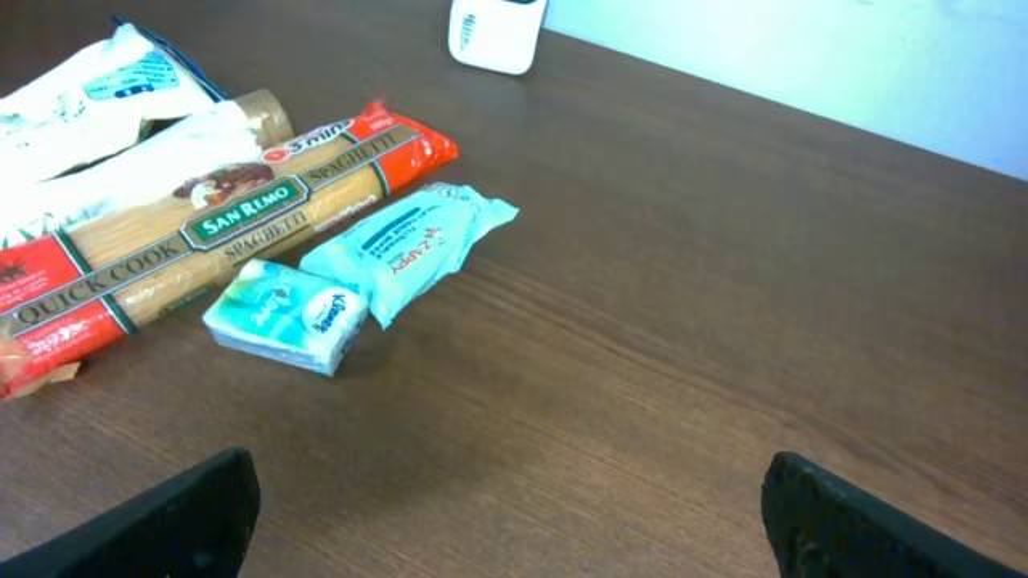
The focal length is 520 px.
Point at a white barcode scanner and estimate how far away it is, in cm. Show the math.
Location: (505, 34)
Edge pixels: (448, 37), (537, 37)
Span in the image = 537 - 448 = 89 px
Physical span ≈ 9.1 cm
Distance = focal length · physical span / span in the image = 520 · 9.1 / 89 = 53.2 cm
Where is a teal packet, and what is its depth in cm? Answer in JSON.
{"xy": [405, 248], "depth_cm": 32.5}
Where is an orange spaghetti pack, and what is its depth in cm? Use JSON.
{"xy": [101, 275], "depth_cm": 28.8}
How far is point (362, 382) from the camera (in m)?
0.302
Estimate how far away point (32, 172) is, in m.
0.336
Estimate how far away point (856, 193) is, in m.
0.493
